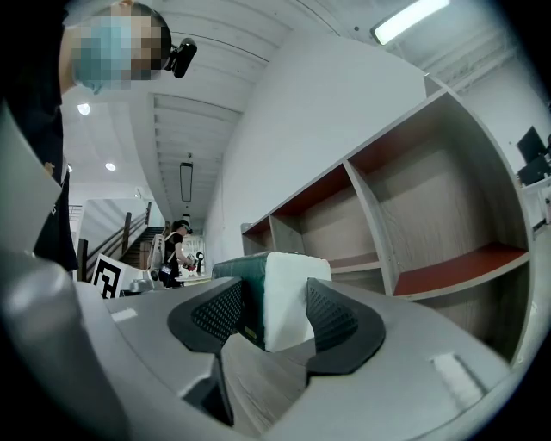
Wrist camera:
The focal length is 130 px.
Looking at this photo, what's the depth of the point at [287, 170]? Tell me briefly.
Somewhere near 59.6 cm.
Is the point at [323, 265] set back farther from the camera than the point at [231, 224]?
No.
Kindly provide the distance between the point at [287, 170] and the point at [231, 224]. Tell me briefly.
About 95.5 cm apart.
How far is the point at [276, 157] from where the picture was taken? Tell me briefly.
67.6 cm or so.
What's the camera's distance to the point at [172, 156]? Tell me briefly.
Its depth is about 171.5 cm.
